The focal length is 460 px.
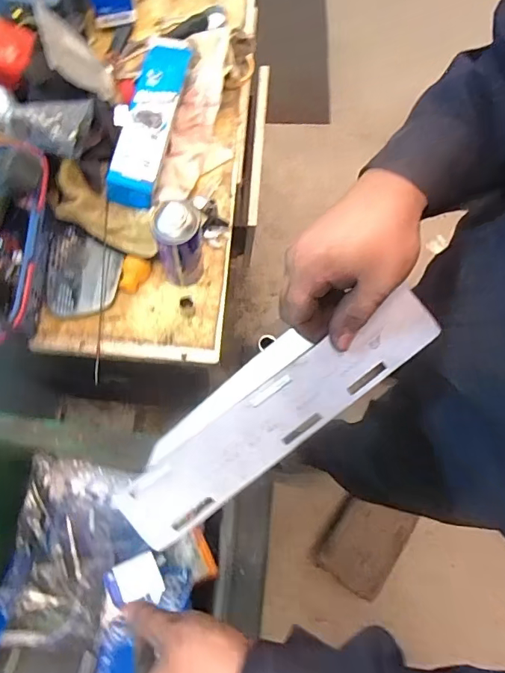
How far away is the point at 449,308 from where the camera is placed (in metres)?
0.38

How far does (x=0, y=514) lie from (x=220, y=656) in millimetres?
622

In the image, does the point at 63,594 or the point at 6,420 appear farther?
the point at 63,594

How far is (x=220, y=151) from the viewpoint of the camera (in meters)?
0.77

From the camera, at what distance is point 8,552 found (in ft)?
2.66

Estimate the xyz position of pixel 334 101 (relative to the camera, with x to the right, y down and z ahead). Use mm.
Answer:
(302, -879, 1698)

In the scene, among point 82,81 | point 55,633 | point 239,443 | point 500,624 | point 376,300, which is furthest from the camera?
point 500,624

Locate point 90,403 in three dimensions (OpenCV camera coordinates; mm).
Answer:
(-468, 190, 1307)

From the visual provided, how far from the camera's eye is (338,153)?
1575mm

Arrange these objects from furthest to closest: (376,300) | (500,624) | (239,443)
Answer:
1. (500,624)
2. (239,443)
3. (376,300)

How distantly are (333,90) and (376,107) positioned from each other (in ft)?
0.72

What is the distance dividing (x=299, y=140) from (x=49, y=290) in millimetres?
1183

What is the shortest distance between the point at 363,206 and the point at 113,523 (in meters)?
0.72

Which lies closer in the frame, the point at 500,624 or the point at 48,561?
the point at 48,561

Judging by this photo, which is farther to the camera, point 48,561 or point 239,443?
point 48,561

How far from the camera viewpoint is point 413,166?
32.6 cm

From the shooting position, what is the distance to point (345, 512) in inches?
51.03

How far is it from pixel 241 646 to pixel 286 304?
0.24 meters

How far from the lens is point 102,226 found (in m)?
0.70

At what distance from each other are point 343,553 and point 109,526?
0.68m

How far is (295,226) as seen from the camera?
4.971 ft

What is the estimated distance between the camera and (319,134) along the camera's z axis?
62.62 inches

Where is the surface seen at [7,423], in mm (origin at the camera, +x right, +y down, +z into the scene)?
(-356, 125, 652)
